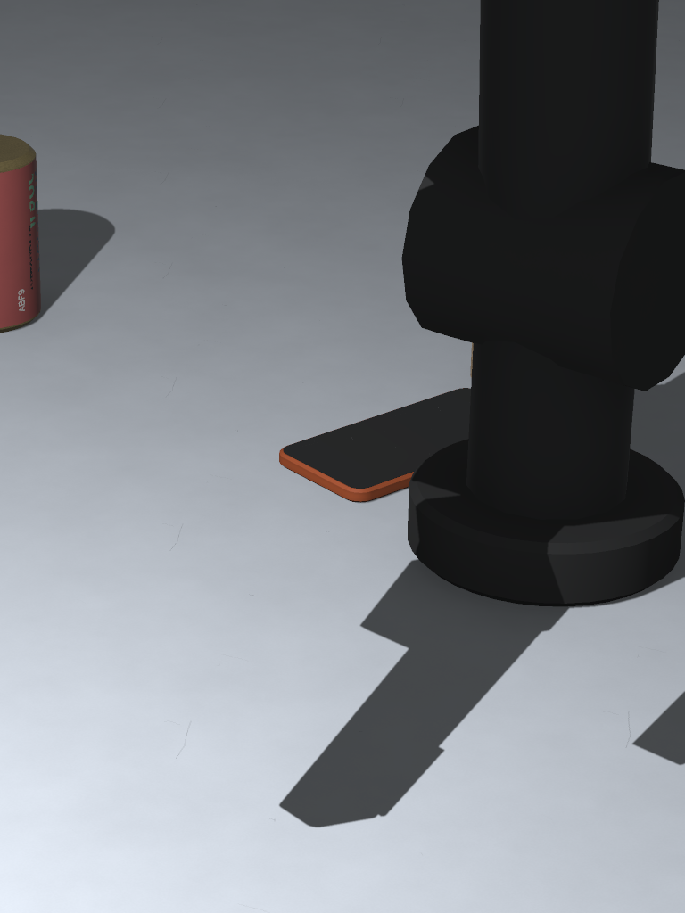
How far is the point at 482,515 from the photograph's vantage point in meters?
1.163

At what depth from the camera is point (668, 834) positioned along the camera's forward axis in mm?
974

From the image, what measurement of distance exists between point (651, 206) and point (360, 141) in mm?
785

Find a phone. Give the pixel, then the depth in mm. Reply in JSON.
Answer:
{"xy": [381, 448], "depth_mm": 1298}

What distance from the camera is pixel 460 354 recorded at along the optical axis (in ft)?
4.748

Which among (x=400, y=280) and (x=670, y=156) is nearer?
(x=400, y=280)

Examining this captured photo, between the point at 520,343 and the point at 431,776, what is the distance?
0.229 metres

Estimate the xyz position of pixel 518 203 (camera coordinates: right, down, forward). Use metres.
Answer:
(0.082, -0.118, 1.098)

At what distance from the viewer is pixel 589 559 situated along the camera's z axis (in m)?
1.139

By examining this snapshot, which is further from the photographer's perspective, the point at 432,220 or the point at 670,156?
the point at 670,156

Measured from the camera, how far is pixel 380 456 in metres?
1.289

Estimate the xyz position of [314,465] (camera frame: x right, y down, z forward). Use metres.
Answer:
(-0.015, 0.005, 1.275)

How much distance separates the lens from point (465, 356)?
144.5 centimetres

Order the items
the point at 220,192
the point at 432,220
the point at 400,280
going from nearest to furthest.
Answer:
the point at 432,220 < the point at 400,280 < the point at 220,192

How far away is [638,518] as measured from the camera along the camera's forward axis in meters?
1.164

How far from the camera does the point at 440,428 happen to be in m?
1.324

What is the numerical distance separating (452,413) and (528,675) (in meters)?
0.284

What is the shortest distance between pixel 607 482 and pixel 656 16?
0.232m
